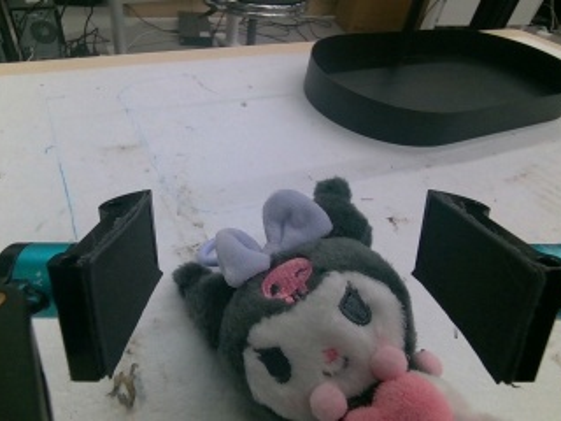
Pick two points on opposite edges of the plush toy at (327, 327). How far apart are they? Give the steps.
Actual size ≈ 6.3 cm
Opposite edges: (238, 378), (404, 284)
Size in the image = sqrt((404 - 238)^2 + (378 - 284)^2) = 191 px
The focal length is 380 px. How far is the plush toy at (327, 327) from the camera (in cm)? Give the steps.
Depth = focal length * actual size / size in the image = 380 * 6.3 / 191 = 12.5 cm
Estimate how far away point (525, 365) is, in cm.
7.4
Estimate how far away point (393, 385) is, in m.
0.105
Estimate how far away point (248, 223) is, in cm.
21.5
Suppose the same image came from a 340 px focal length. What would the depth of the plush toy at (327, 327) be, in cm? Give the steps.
Depth = focal length * actual size / size in the image = 340 * 6.3 / 191 = 11.2 cm
